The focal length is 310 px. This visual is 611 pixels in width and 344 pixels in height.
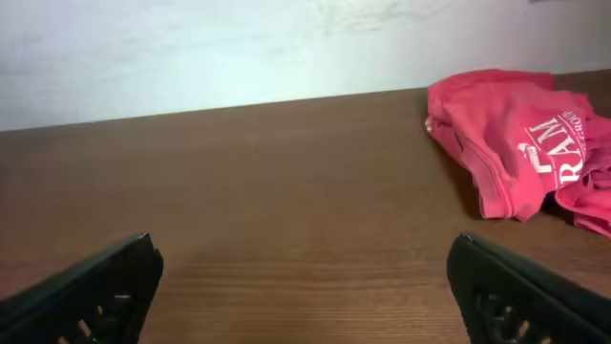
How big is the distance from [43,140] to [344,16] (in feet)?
2.086

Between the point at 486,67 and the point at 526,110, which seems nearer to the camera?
the point at 526,110

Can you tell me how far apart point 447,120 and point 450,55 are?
201 mm

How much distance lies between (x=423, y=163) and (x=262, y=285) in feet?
0.822

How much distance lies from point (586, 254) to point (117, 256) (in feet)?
1.140

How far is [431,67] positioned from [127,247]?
0.597m

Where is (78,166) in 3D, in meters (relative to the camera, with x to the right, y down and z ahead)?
(-0.373, -0.007, 0.511)

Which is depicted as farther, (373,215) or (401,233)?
(373,215)

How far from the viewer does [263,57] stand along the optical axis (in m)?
0.569

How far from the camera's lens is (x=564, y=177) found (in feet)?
0.951

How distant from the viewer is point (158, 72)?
59.5 centimetres

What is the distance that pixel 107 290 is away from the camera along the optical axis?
79mm

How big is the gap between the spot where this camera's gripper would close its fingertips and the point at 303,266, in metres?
0.207

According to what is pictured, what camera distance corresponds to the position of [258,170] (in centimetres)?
43.4

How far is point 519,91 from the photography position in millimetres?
418

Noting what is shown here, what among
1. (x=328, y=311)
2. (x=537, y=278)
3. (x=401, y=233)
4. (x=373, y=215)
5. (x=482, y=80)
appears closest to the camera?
(x=537, y=278)

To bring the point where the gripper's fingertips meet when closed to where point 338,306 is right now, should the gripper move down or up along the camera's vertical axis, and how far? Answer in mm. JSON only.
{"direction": "down", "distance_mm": 77}

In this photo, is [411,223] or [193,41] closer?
[411,223]

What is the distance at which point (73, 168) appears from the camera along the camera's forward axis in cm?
50.8

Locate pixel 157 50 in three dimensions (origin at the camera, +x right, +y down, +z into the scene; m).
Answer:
(-0.270, -0.223, 0.570)

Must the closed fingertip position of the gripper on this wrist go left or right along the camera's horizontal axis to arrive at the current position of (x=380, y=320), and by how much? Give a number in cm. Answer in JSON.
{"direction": "right", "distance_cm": 6.1}

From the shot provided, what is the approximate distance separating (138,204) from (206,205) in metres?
0.098

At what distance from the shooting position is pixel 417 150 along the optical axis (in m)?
0.423

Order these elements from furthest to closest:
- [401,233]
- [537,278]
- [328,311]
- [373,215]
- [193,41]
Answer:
[193,41] → [373,215] → [401,233] → [328,311] → [537,278]

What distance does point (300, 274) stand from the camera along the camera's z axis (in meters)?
0.286

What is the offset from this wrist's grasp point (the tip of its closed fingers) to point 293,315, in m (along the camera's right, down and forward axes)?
(-0.007, 0.084, 0.160)

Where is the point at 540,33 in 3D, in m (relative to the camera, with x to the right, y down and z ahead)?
(0.407, -0.234, 0.524)
